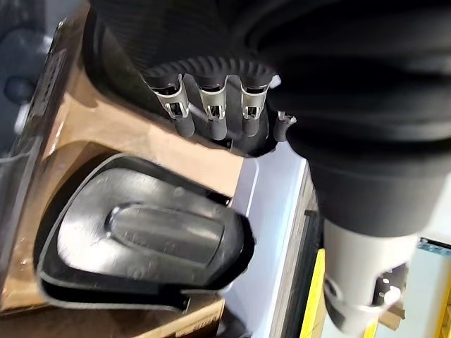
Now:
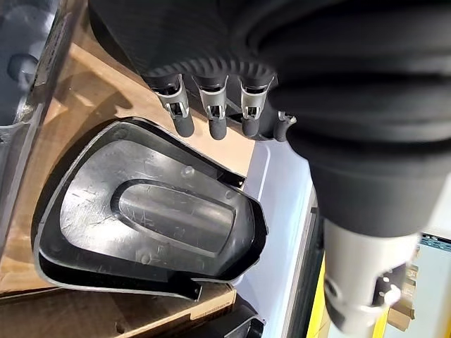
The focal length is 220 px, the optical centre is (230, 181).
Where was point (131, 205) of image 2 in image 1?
[124, 226]
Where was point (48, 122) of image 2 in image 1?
[47, 157]
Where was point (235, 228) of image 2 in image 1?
[223, 240]
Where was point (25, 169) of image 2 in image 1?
[26, 198]
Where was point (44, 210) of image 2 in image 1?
[44, 239]
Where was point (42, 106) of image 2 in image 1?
[40, 140]
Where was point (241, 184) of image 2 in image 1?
[228, 202]
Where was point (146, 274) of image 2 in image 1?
[138, 289]
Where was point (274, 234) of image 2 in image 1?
[262, 244]
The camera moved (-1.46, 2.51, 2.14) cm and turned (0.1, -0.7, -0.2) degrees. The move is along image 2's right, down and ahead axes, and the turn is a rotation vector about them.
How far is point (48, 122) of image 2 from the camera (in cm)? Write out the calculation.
Same point in image 1: (47, 157)
Lens distortion: small
With the camera's turn undone = (47, 157) rotated by (-0.1, 0.7, 0.2) degrees = (52, 157)
Shift in y = 157 − 122 = 35 px
Pixels from centre = 157 − 181 = -24 px
Depth = (focal length × move down − pixels from centre × move ahead) / shift = (220 × 2.51 − (-24) × 2.14) / 35 = (552.2 − (-51.36)) / 35 = 603.56 / 35 = 17.2 cm
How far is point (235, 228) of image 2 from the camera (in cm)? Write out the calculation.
Same point in image 1: (223, 240)
Lens distortion: small
With the camera's turn undone = (223, 240) rotated by (-0.1, 0.7, 0.2) degrees = (225, 240)
Shift in y = 240 − 228 = 12 px
Pixels from centre = 240 − 181 = 59 px
Depth = (focal length × move down − pixels from centre × move ahead) / shift = (220 × 2.51 − 59 × 2.14) / 12 = (552.2 − 126.26) / 12 = 425.94 / 12 = 35.5 cm
